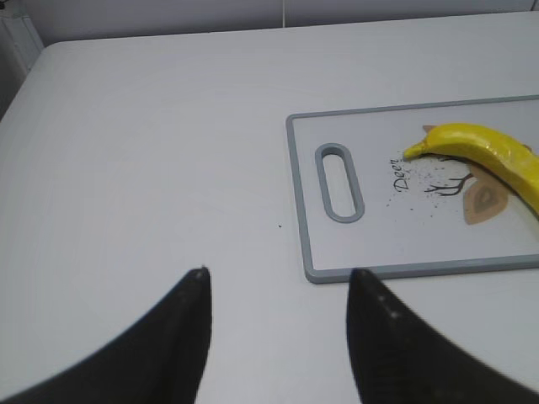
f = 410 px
The left/right gap between the gripper fingers and the board at x=431, y=215 measures 149 millimeters right.
Moving straight along its axis, the tool tip reaches the level of the board at x=431, y=215 after 263 millimeters.
